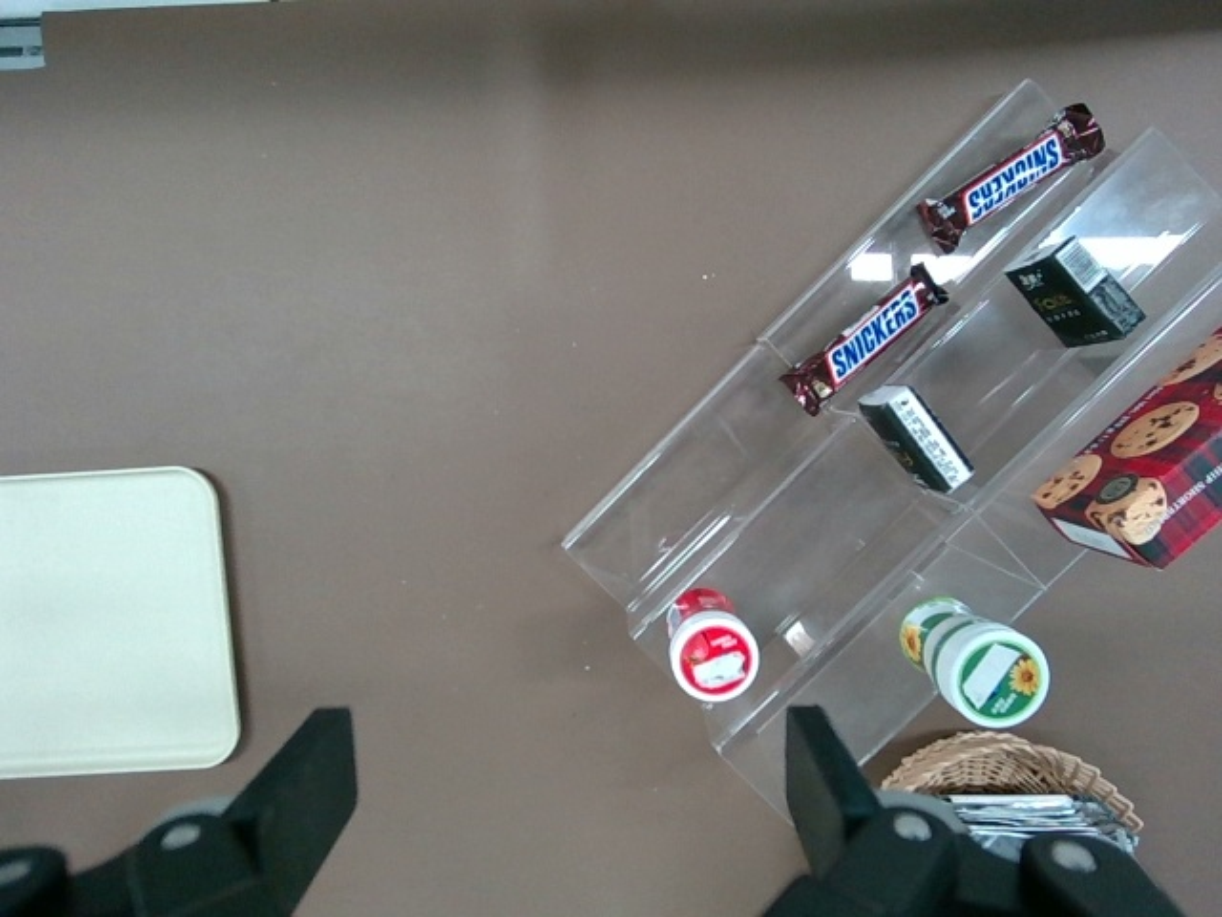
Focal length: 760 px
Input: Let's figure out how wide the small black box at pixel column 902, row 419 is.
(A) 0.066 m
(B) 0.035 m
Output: (B)
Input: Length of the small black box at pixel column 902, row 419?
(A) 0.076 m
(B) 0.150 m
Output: (A)
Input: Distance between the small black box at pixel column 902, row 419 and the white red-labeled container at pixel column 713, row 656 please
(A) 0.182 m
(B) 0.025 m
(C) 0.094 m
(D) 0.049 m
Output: (A)
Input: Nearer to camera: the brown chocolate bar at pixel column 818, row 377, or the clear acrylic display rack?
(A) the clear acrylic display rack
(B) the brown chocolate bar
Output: (B)
